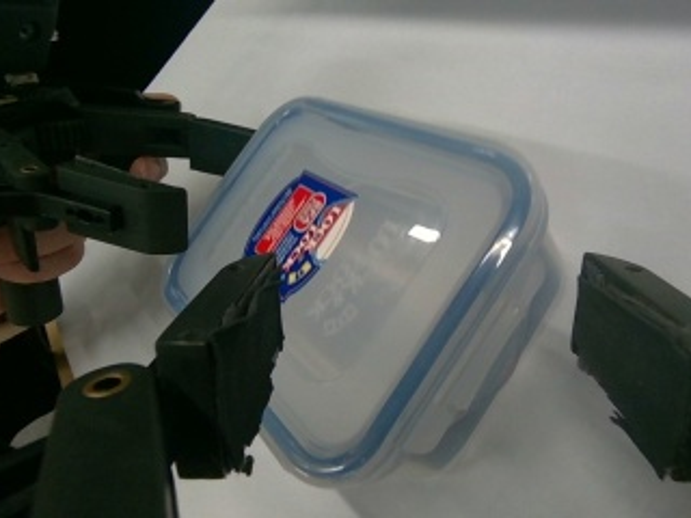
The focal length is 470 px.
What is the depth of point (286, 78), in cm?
30.0
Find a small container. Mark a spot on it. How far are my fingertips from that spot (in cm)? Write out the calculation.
Where the fingertips would meet: at (425, 286), depth: about 11.2 cm
Small container: at (396, 210), depth: about 12.2 cm
Ahead = object depth - fingertip depth = 12.2 - 11.2 = 1.0 cm
Right of the fingertips: about -0.7 cm
Down from the fingertips: about -1.9 cm
Straight-line distance = sqrt(ahead^2 + right^2 + down^2) = sqrt(1.0^2 + (-0.7)^2 + (-1.9)^2) = 2.3 cm
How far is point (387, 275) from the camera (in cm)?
11.5
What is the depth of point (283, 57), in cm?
31.4
